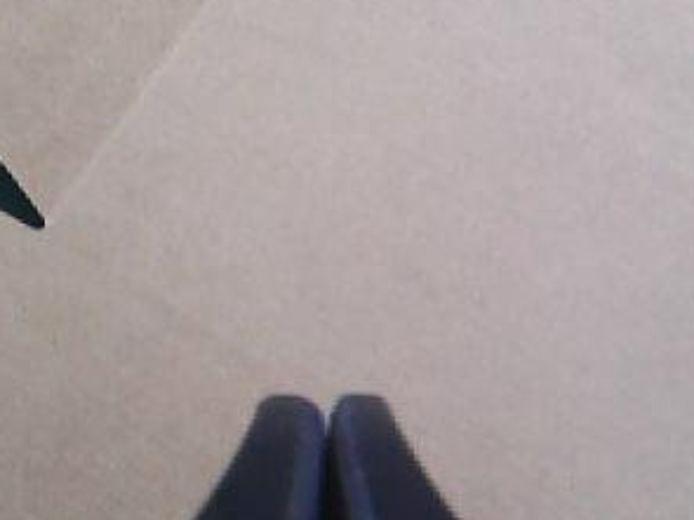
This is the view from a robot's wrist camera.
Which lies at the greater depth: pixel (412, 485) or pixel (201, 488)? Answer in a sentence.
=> Depth comparison of pixel (412, 485) and pixel (201, 488): the farther is pixel (201, 488).
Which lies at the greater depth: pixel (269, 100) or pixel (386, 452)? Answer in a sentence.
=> Depth comparison of pixel (269, 100) and pixel (386, 452): the farther is pixel (269, 100).
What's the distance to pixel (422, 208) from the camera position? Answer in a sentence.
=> In this image, the depth of pixel (422, 208) is roughly 31.3 cm.
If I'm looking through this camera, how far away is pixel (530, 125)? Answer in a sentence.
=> The image puts pixel (530, 125) at a depth of 31.4 cm.
